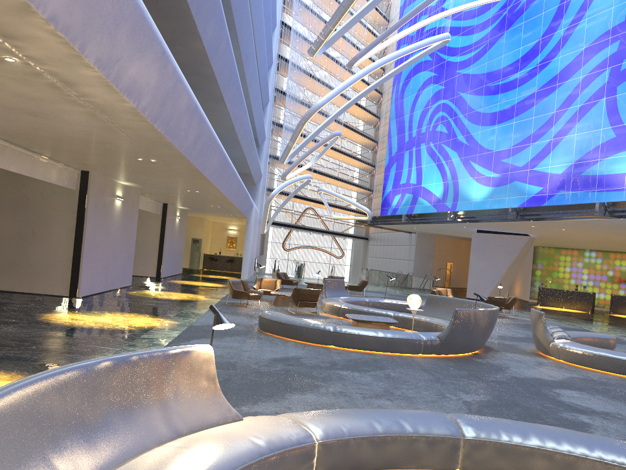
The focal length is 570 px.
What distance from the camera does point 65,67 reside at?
5.95 metres

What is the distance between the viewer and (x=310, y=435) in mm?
4427

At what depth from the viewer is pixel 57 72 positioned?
20.3 ft

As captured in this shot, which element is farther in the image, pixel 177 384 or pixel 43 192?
pixel 43 192

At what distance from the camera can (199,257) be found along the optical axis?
126 ft

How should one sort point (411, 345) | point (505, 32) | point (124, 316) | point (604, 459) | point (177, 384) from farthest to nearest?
point (505, 32) > point (124, 316) > point (411, 345) > point (604, 459) > point (177, 384)

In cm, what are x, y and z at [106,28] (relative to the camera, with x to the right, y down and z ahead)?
(-200, -200, 565)

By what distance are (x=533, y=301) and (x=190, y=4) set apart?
3247 centimetres

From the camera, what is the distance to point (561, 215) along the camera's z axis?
23353 millimetres

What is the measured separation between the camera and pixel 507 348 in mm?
13393

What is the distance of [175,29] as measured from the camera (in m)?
13.7

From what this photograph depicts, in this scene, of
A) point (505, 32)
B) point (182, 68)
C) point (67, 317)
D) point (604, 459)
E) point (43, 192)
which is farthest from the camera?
point (505, 32)

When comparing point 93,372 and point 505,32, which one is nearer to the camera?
point 93,372

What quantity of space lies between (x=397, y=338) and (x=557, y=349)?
12.4 ft

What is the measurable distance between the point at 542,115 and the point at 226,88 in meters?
17.3

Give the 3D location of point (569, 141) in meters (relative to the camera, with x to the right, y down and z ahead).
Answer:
(11.40, -4.16, 25.49)

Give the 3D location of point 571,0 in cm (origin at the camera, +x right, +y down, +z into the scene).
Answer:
(1178, -1064, 2632)

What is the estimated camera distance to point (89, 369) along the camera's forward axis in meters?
3.54

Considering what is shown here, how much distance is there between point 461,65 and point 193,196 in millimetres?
20399

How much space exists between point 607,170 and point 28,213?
2127 cm

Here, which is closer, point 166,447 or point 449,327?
point 166,447

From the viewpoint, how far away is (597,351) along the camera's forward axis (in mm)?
11280

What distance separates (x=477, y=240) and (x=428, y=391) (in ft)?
89.8
